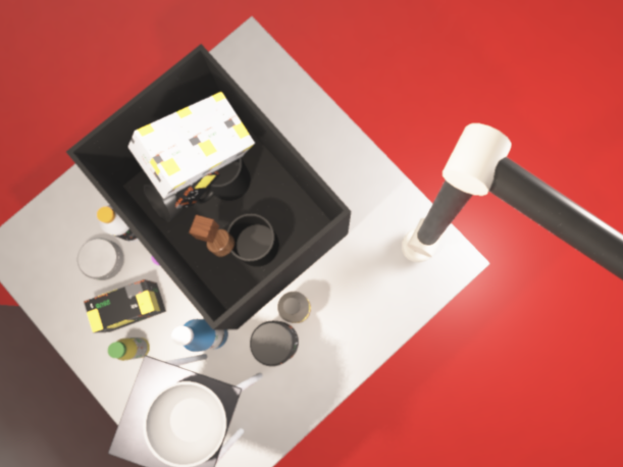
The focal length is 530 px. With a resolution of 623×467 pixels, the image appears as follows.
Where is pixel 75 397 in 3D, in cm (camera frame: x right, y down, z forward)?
(-60.8, 42.3, 137.4)

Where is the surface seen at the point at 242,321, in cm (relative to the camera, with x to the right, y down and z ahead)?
(-13.5, 17.2, 103.1)

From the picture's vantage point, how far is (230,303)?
108.7cm

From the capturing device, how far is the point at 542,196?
0.552m

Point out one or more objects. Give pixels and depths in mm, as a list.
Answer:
- cube [204, 228]: 962 mm
- can [100, 259]: 1083 mm
- mug [254, 240]: 1105 mm
- bottle [199, 335]: 905 mm

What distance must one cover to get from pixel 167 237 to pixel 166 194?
257 millimetres

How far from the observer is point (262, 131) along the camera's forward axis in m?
1.017

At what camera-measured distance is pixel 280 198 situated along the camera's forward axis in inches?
44.18

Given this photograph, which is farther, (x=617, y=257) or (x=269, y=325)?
(x=269, y=325)

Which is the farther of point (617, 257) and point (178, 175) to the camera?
point (178, 175)

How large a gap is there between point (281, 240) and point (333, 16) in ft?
4.223

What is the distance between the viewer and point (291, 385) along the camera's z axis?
105.5 centimetres

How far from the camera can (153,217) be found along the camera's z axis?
3.696ft

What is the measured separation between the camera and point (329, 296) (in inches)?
42.68

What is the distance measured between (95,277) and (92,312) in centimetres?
8.5

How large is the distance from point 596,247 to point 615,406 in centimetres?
153.2

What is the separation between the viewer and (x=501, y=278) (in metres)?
1.863
